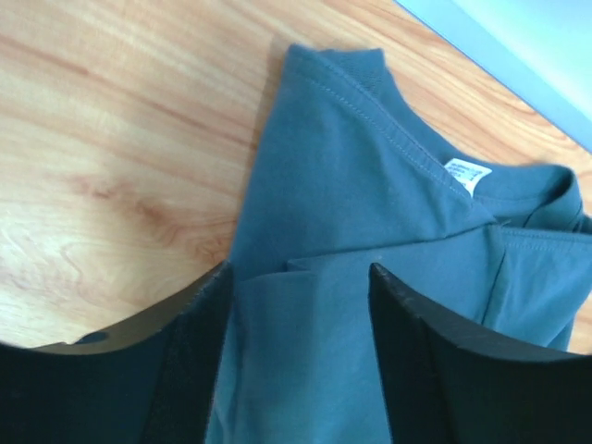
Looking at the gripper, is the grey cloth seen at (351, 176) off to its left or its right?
right

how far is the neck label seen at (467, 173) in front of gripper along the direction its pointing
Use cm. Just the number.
6.6

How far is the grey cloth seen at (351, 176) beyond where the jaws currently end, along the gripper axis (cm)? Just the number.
4.3

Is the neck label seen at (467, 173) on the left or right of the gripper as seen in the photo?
right

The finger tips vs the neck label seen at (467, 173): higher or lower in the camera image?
lower

